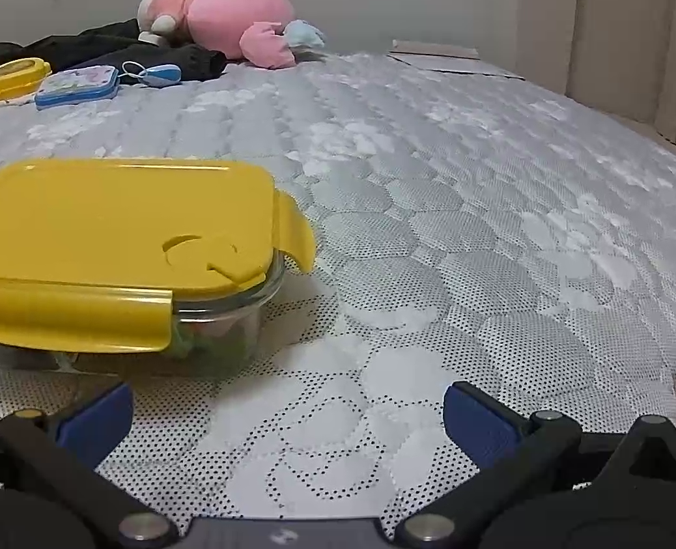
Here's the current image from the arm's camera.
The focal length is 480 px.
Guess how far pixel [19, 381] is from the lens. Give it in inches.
7.8

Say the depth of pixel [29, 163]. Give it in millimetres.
276

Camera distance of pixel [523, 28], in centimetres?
132.4

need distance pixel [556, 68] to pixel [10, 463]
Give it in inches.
67.6

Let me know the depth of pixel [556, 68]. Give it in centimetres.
140.5

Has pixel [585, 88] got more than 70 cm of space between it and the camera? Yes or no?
Yes.

